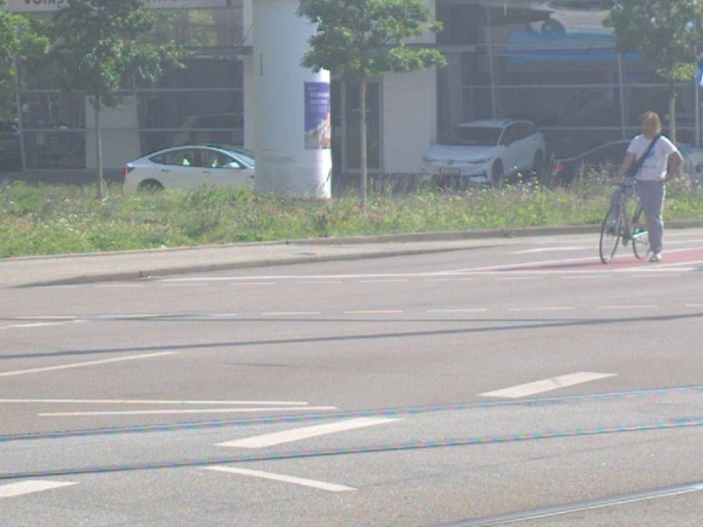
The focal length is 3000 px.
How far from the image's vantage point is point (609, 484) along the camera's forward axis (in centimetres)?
1220

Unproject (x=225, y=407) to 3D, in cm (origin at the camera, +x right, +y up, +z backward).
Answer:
(-66, -75, -1566)

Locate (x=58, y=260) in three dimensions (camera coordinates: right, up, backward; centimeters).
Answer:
(-325, 3, -3309)

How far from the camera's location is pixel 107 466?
13.1m

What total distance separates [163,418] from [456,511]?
3.88 meters

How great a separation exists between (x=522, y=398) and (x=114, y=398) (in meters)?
2.20

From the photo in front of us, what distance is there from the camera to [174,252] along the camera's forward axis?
34648mm

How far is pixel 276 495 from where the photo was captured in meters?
12.0

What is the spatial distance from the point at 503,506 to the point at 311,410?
3.96 m

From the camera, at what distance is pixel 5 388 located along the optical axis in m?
16.5

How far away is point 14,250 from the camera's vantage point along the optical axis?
3417cm

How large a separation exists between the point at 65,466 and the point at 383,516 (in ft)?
6.58

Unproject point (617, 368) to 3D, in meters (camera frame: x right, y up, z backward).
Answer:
(1.58, -0.61, -17.78)

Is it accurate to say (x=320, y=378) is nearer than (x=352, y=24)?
Yes

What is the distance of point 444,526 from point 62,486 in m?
1.98

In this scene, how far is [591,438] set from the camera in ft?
46.6

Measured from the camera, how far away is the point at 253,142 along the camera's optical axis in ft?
216

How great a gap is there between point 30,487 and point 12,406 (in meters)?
3.31

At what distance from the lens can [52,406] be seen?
15.5 metres
